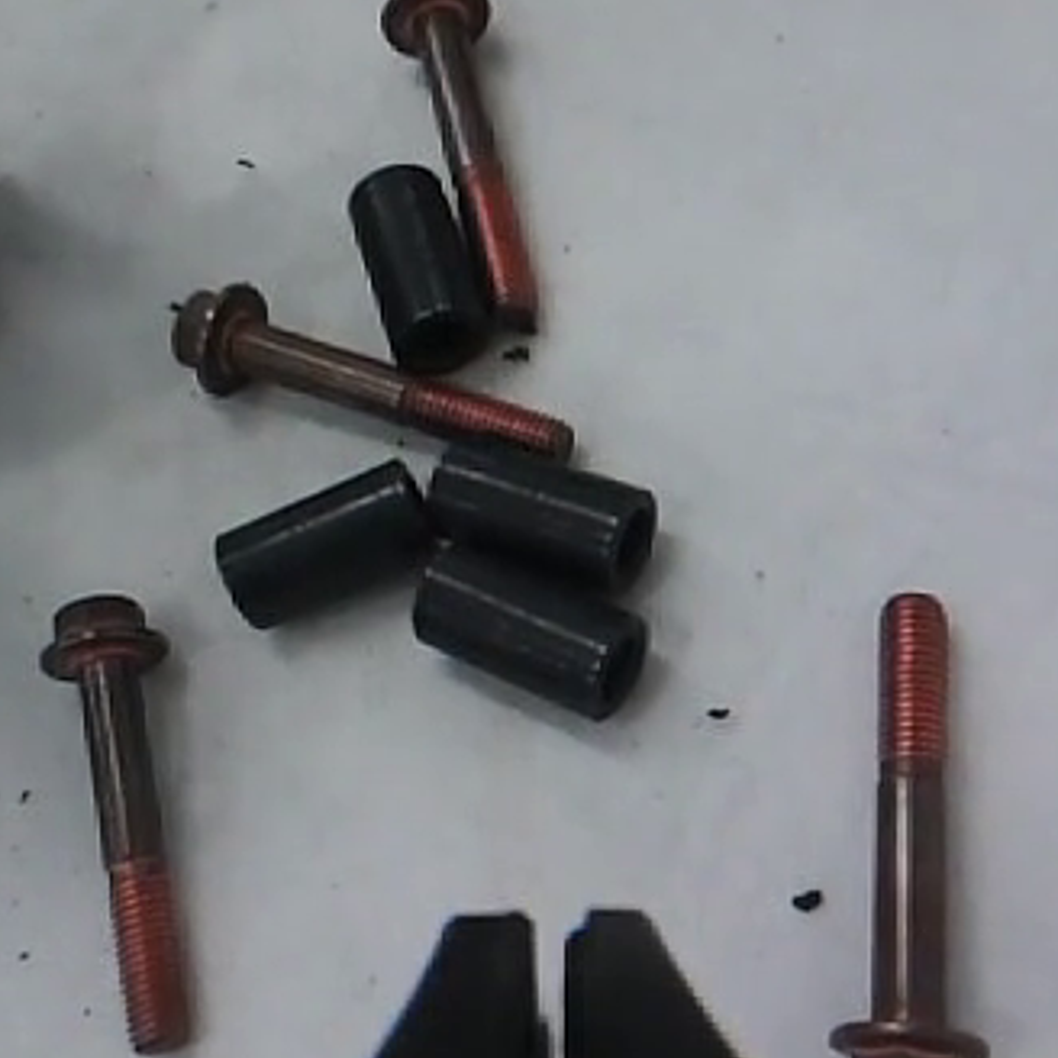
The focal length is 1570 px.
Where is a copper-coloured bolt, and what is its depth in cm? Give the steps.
Location: (101, 653)
Edge pixels: (101, 597), (129, 1038)
Size in pixels = √((129 - 101)² + (1038 - 597)²) = 442 px
Real size ≈ 7.3 cm
Distance from the camera = focal length · real size / size in pixels = 1570 · 7.3 / 442 = 25.9 cm
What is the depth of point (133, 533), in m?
0.288
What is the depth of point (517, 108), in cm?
30.1
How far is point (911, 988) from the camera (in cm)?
21.7
